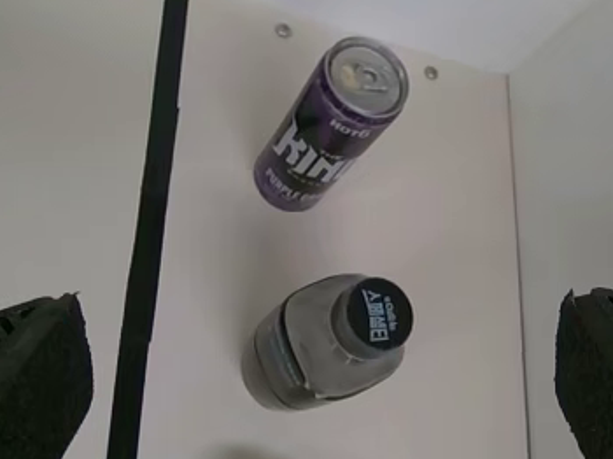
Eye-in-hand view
[INFO] farther one between pixel [202, 186] and pixel [410, 323]: Pixel [202, 186]
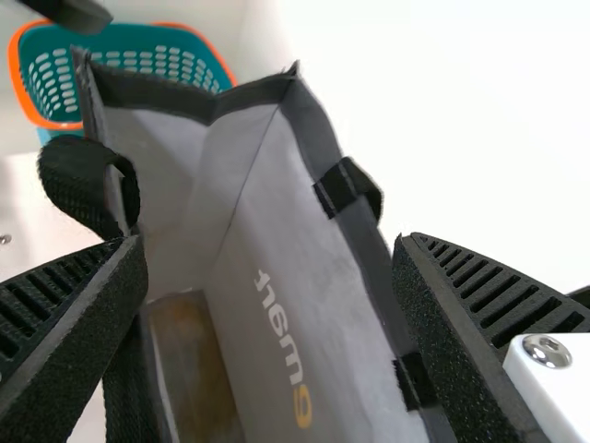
[INFO] farther one between pixel [36, 65] and pixel [254, 25]: Pixel [254, 25]
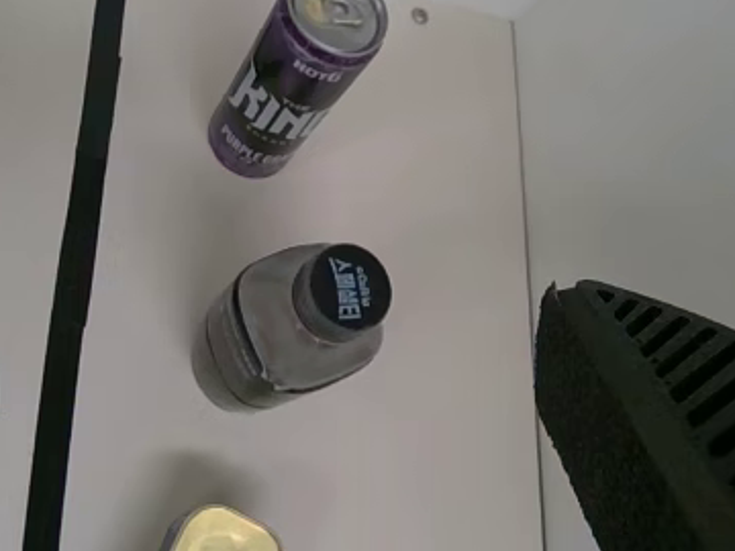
[INFO] farther one between pixel [668, 492] and pixel [350, 45]: Pixel [350, 45]
